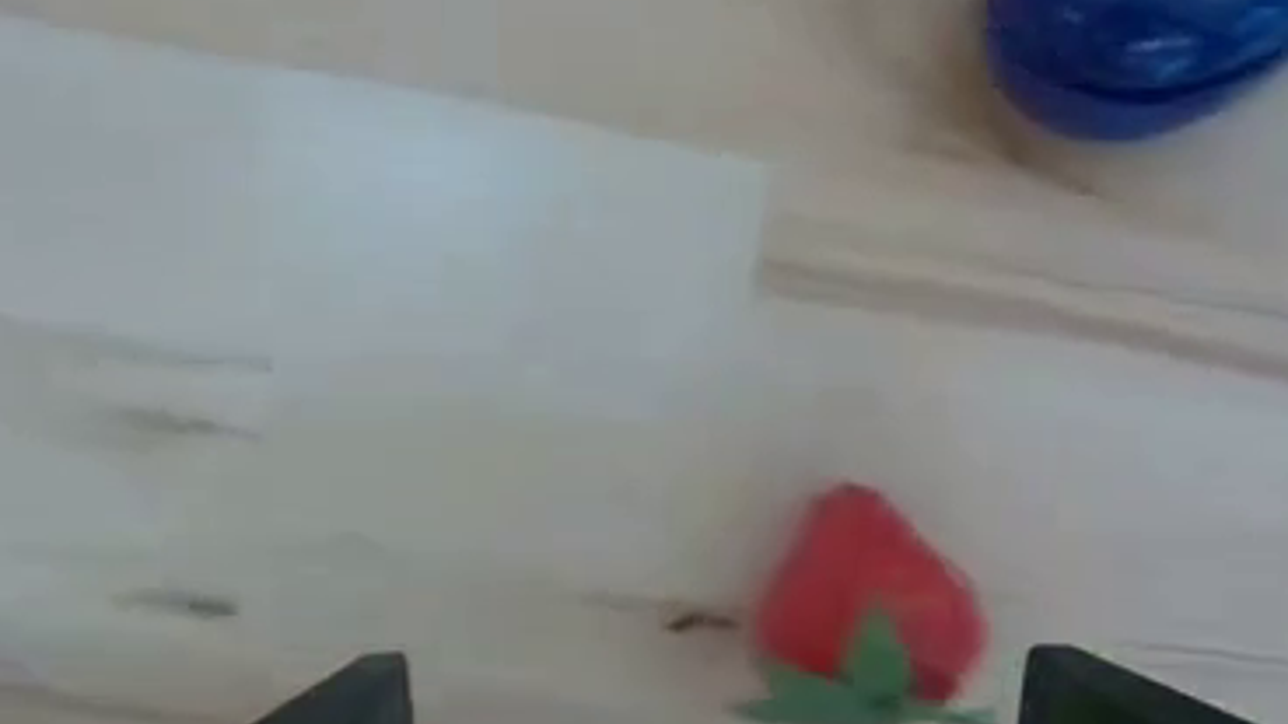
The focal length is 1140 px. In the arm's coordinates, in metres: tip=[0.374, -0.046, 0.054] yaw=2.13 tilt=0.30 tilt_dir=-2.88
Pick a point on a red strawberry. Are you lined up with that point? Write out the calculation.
Red strawberry: at (866, 603)
Spot straight below the gripper: (643, 585)
Gap right in the picture ≈ 0.027 m
Gap up in the picture ≈ 0.002 m
Picture right, in the arm's axes = (cos(yaw), sin(yaw)) = (cos(2.13), sin(2.13)) = (-0.531, 0.848)
Picture up, in the arm's axes = (-sin(yaw), cos(yaw)) = (-0.848, -0.531)
Move = gap right · picture right + gap up · picture up = 0.027 · (-0.531, 0.848) + 0.002 · (-0.848, -0.531) = (-0.016, 0.022) m
Target = tip + move = (0.374, -0.046) + (-0.016, 0.022) = (0.358, -0.024) m
Length of the move = √((-0.016)² + 0.022²) = 0.027 m
Lined up (within 0.02 m)? 0.027 ≥ 0.02, so no
